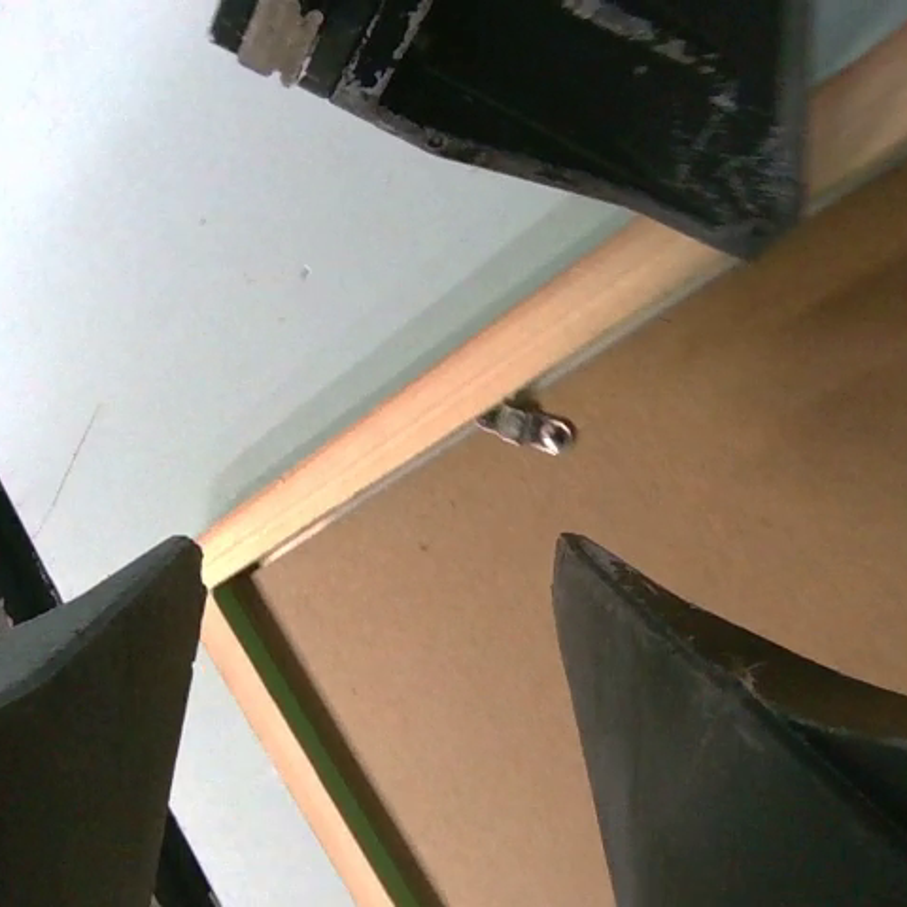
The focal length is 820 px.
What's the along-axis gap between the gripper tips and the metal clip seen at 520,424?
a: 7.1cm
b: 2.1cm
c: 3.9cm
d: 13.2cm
c
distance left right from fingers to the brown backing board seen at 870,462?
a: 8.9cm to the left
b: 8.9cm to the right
b
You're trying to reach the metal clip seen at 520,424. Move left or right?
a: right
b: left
a
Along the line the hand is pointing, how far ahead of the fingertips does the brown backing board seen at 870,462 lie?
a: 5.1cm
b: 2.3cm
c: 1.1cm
c
